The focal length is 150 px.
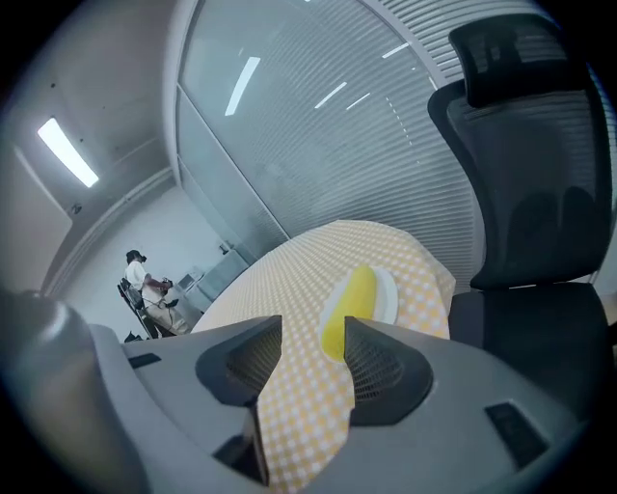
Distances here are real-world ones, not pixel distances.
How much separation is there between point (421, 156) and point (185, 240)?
3.312 m

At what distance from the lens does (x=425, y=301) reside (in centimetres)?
16.4

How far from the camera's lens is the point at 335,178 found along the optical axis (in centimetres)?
58.3

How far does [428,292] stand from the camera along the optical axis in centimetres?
17.1

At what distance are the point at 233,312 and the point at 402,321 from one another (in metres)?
0.555

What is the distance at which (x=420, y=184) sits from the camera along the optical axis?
40.2cm

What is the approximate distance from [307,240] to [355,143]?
1.419ft

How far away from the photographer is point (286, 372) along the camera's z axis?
0.195m

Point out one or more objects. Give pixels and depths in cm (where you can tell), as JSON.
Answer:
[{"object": "person", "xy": [137, 278]}, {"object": "corn cob", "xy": [349, 308], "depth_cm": 19.5}]

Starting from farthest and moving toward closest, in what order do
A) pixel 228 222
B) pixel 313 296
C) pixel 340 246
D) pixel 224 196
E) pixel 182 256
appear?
pixel 182 256
pixel 228 222
pixel 224 196
pixel 340 246
pixel 313 296

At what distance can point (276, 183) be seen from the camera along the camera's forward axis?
80.2 centimetres

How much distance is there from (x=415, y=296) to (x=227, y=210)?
5.833 ft

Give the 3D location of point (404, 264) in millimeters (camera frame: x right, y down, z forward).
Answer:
(173, 33, 236)

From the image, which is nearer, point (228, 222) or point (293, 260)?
point (293, 260)

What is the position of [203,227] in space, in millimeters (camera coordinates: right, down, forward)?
(-2061, -381, 2487)

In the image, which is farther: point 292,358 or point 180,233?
point 180,233

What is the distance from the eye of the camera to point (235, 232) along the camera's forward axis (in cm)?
179.0

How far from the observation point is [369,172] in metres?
0.484
